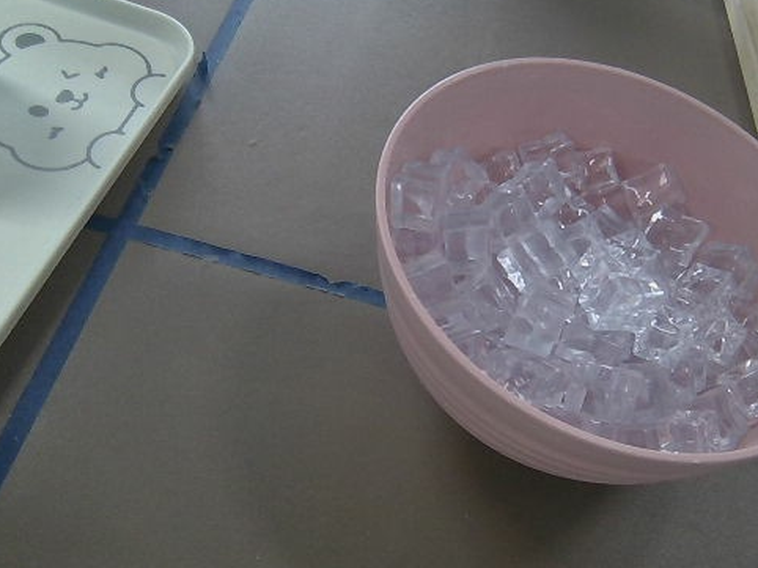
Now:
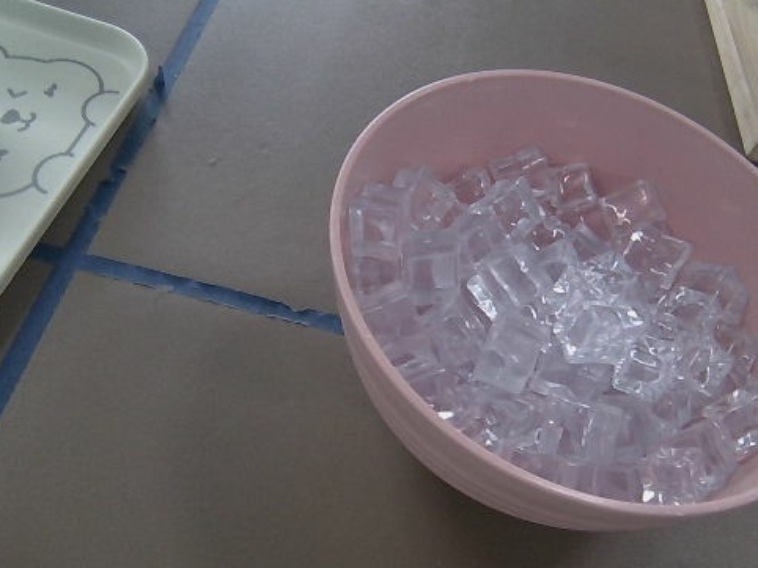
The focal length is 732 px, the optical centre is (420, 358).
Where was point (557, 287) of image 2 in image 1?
[582, 260]
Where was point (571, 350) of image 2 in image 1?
[595, 318]
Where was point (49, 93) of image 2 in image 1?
[100, 75]
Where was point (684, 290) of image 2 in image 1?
[702, 267]
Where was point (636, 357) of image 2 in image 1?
[656, 326]
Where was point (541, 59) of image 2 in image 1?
[564, 51]
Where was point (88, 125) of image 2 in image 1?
[138, 105]
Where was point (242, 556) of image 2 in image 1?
[285, 504]
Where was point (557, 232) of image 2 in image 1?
[582, 211]
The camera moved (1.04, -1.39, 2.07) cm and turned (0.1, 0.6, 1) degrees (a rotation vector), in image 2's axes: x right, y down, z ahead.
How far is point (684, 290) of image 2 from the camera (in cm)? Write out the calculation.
In image 1: (702, 267)
Lens distortion: small
With the camera's turn undone = (702, 267) rotated by (-0.1, -0.6, -1) degrees = (692, 264)
Disparity in y = 264 - 290 = -26 px
Pixels from centre = 264 - 358 = -94 px
Depth = (focal length * move down - pixels from centre * move ahead) / disparity = (732 * (-1.39) - (-94) * 2.07) / (-26) = (-1017.48 - (-194.58)) / (-26) = -822.9 / (-26) = 31.6 cm
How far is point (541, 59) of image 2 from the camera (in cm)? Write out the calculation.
In image 1: (564, 51)
Lens distortion: small
With the camera's turn undone = (564, 51) rotated by (-0.1, -0.6, -1) degrees = (551, 51)
Disparity in x = 551 - 541 = 10 px
Pixels from centre = 551 - 420 = 131 px
Depth = (focal length * move right - pixels from centre * move ahead) / disparity = (732 * 1.04 - 131 * 2.07) / 10 = (761.28 - 271.17) / 10 = 490.11 / 10 = 49.0 cm
